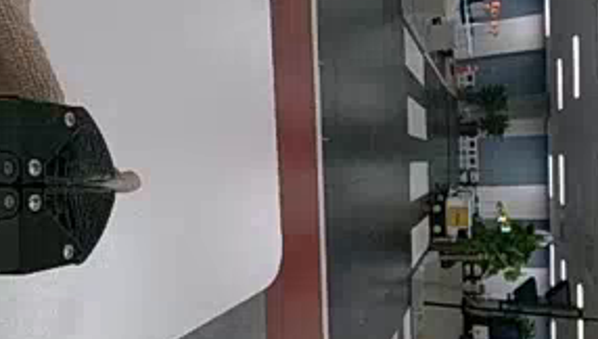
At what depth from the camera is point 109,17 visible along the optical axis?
0.281 metres

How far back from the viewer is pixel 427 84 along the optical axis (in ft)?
28.782

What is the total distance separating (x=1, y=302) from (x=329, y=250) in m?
3.069

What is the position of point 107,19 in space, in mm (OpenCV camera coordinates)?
(-121, -94, 279)

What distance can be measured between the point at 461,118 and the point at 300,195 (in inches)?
501.99

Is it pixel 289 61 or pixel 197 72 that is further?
pixel 289 61

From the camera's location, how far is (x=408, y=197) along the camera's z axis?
648.6cm

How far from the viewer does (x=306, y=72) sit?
9.423 feet

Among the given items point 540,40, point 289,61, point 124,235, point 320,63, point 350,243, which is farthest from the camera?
point 540,40

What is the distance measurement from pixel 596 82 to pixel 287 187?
24.886ft

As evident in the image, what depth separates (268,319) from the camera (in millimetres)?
2263

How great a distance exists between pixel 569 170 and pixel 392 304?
7.443 metres

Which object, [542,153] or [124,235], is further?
[542,153]

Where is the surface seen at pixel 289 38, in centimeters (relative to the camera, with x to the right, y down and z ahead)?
(-6.0, -75.3, 264.1)

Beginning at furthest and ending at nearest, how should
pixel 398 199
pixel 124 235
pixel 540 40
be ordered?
pixel 540 40 > pixel 398 199 > pixel 124 235

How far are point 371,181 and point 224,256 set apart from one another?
4090mm

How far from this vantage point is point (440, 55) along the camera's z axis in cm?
1034.3

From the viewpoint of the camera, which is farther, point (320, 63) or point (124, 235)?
point (320, 63)

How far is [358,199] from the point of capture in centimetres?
400.0

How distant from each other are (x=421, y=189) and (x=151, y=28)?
766.0 centimetres

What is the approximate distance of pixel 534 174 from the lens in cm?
1390.8

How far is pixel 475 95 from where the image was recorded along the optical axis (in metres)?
14.084

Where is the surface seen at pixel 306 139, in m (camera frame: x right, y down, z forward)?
(0.039, -0.186, 2.832)
